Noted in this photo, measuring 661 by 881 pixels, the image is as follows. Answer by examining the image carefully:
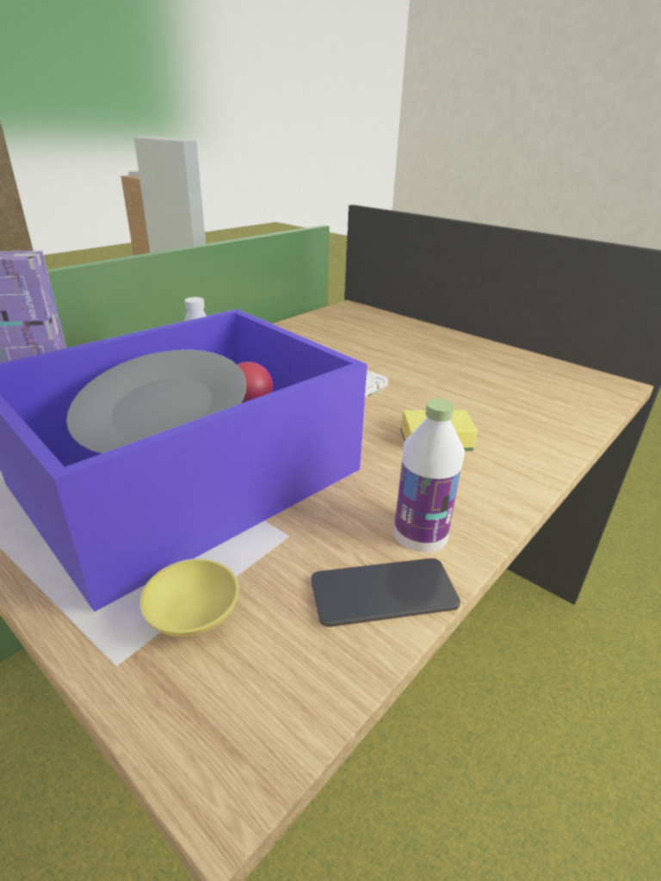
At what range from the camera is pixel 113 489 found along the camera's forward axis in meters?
0.506

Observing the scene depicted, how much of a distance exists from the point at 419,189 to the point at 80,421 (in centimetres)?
513.1

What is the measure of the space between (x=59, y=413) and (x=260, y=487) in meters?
0.316

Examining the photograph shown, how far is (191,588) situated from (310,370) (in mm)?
352

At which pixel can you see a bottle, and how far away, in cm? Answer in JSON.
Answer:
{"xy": [429, 480], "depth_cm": 58.7}

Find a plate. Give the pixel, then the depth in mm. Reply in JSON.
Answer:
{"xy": [153, 397], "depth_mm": 696}

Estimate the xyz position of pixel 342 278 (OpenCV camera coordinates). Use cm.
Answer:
(10.0, -130.3, 423.1)

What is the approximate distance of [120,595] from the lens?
565mm

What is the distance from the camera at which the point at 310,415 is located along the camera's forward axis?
2.172ft

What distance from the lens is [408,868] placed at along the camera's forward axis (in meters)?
0.900

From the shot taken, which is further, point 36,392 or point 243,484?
point 36,392

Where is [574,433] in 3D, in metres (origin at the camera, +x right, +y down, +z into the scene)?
(0.418, -0.013, 0.903)

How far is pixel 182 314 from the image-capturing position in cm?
123.6

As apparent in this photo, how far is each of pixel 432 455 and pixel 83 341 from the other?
82.9 cm

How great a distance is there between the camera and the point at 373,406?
0.966 metres

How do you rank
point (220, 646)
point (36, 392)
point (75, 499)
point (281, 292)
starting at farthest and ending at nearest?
point (281, 292) > point (36, 392) > point (220, 646) > point (75, 499)

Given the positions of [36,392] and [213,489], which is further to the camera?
[36,392]

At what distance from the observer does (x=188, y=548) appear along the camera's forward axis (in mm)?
607

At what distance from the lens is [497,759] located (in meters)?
1.059
